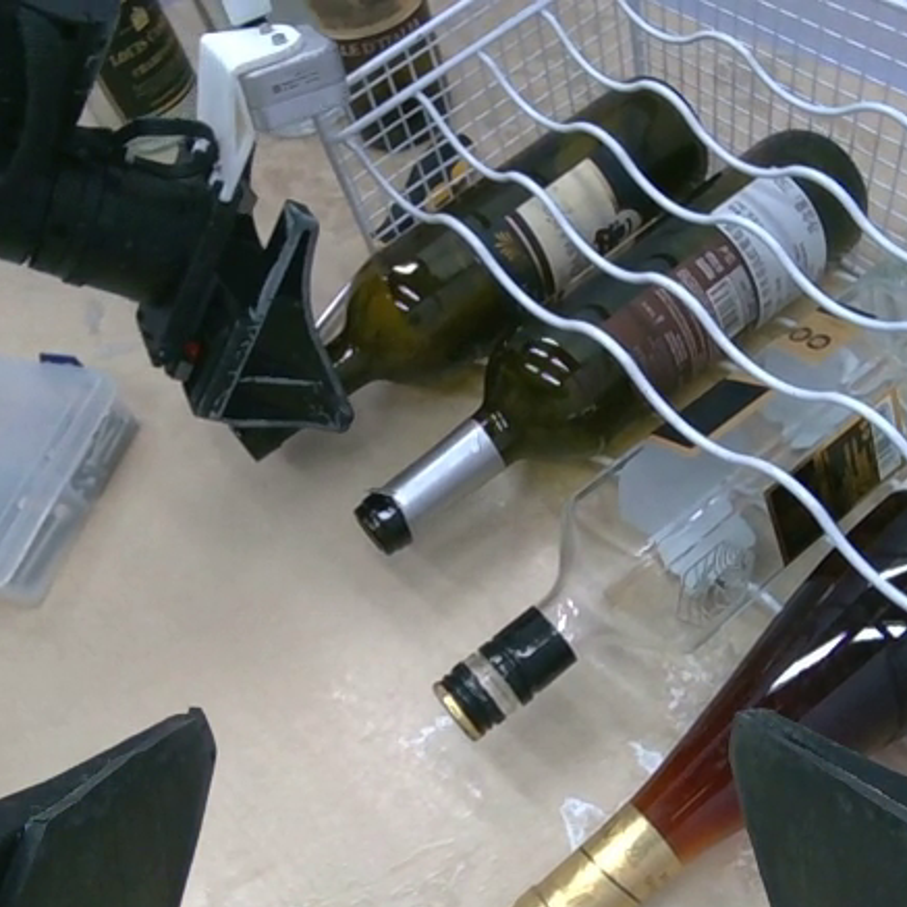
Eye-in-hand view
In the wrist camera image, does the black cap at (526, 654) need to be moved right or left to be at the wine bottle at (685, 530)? right
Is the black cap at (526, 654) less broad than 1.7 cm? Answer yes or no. no
